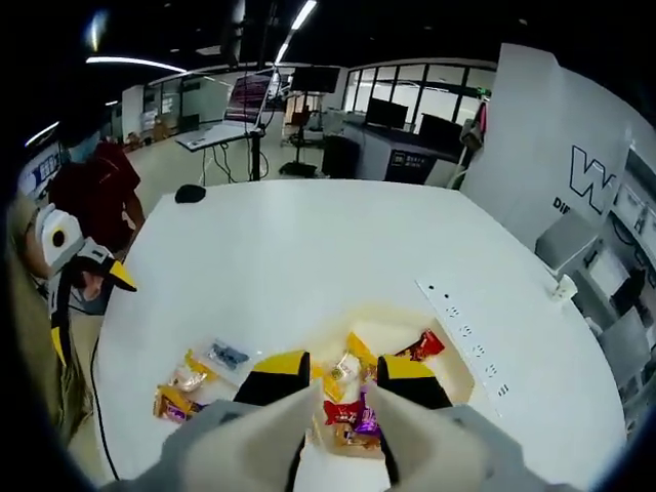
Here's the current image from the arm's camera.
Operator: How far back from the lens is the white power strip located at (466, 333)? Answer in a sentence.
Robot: The white power strip located at (466, 333) sits 0.293 m from the camera.
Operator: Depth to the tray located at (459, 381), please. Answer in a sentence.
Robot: Looking through the camera, the tray located at (459, 381) is about 0.211 m away.
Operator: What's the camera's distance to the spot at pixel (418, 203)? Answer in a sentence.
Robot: The spot at pixel (418, 203) has a depth from the camera of 0.648 m.
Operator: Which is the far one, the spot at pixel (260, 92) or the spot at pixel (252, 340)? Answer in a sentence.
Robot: When the spot at pixel (260, 92) and the spot at pixel (252, 340) are compared by camera distance, the farther is the spot at pixel (260, 92).
